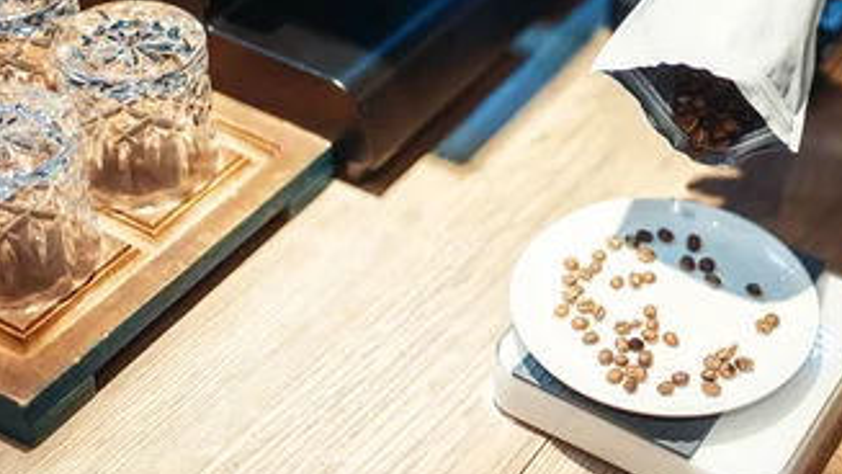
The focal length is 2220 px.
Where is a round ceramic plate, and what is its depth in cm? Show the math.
Position in the image: (670, 302)
Edges: (513, 287), (817, 320)
Size in the image = sqrt((817 - 513)**2 + (320 - 287)**2) = 306 px
True size ~ 15.1 cm
Distance from the camera = focal length * true size / size in the image = 2220 * 15.1 / 306 = 109.5 cm
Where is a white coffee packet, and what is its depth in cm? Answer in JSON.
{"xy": [735, 34], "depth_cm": 99.1}
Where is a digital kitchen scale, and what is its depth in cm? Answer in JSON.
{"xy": [719, 444], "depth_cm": 104.5}
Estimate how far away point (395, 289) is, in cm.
114.7
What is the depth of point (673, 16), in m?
1.004
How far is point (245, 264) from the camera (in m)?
1.148
